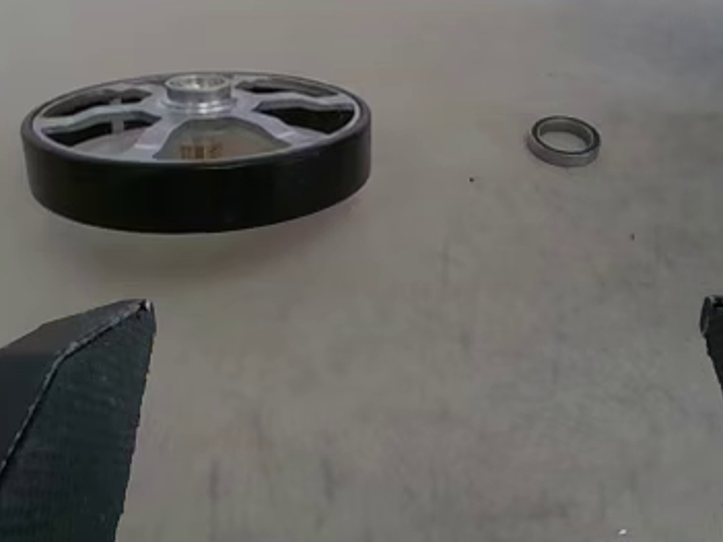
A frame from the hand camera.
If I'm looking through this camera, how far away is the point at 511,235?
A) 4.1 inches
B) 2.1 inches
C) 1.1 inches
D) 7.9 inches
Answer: D
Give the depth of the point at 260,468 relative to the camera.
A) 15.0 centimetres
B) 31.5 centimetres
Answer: A
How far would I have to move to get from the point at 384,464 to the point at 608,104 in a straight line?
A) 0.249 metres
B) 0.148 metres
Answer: B
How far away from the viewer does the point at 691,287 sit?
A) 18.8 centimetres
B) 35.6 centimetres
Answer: A
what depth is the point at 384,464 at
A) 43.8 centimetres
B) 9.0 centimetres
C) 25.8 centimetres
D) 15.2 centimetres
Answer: D
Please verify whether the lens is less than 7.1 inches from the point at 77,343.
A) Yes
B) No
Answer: A
